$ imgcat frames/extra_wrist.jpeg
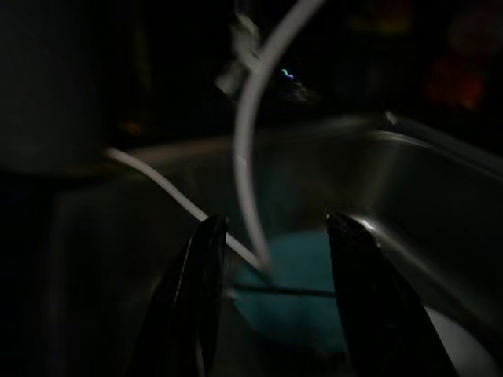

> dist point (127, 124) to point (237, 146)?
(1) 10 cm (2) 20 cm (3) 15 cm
(3) 15 cm
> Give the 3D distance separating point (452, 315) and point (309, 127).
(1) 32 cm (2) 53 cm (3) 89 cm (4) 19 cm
(1) 32 cm
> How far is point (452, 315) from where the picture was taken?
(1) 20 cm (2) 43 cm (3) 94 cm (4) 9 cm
(2) 43 cm
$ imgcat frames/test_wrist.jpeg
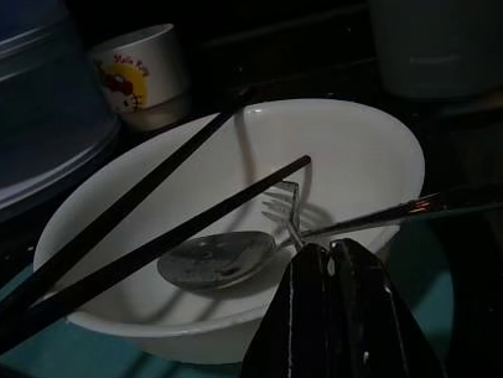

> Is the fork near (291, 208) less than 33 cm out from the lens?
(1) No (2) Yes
(2) Yes
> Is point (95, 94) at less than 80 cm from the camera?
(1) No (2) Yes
(2) Yes
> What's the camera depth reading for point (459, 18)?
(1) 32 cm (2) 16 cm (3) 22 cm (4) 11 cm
(1) 32 cm
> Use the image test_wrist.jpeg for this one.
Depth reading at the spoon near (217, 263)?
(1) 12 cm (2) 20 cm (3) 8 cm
(2) 20 cm
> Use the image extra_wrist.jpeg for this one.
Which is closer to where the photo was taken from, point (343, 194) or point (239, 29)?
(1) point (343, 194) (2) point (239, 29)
(2) point (239, 29)
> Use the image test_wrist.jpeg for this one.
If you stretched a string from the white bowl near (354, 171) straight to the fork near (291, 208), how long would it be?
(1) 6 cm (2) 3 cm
(2) 3 cm
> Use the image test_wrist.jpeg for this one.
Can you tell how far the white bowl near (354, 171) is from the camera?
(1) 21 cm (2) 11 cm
(1) 21 cm
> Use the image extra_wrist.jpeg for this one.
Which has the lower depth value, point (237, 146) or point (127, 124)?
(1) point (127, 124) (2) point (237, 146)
(2) point (237, 146)
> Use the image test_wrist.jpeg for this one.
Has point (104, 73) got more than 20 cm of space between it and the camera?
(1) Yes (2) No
(1) Yes
